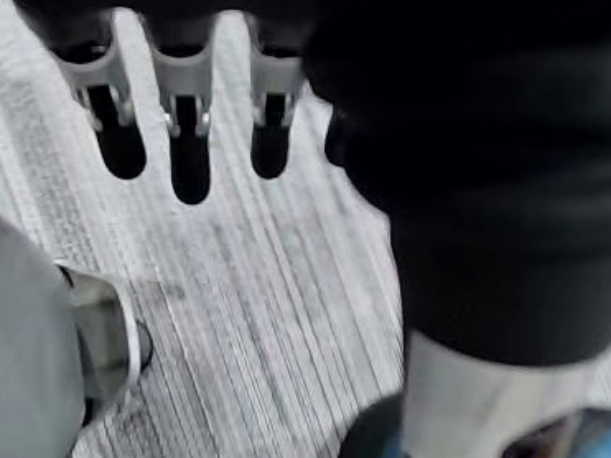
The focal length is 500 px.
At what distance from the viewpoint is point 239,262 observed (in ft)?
1.499

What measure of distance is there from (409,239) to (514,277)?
0.039ft

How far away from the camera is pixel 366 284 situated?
502mm

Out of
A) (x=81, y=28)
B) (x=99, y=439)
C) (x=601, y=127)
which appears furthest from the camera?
(x=99, y=439)

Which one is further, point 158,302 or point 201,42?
point 158,302

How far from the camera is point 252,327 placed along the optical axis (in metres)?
0.448

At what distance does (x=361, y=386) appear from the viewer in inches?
18.79

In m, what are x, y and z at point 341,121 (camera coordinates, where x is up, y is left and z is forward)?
(0.014, -0.005, 0.070)

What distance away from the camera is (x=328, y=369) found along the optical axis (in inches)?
18.42

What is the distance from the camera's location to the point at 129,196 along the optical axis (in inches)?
16.95

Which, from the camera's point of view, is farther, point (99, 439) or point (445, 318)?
point (99, 439)

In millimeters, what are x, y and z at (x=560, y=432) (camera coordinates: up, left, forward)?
(-26, -32, 66)

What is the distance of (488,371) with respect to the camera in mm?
61

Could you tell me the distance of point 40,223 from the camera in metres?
0.396

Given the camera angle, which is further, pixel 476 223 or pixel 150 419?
pixel 150 419

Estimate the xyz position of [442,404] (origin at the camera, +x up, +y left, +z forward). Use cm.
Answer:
(-2.3, -1.8, 6.7)

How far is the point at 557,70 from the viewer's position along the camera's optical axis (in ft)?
0.159

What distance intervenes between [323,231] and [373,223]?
0.055 m

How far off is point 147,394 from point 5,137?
0.809 feet

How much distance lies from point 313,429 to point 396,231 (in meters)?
0.427

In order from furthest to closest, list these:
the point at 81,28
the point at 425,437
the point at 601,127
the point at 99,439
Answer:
the point at 99,439, the point at 81,28, the point at 425,437, the point at 601,127

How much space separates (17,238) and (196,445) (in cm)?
35.5

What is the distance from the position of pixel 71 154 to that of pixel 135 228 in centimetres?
8.3
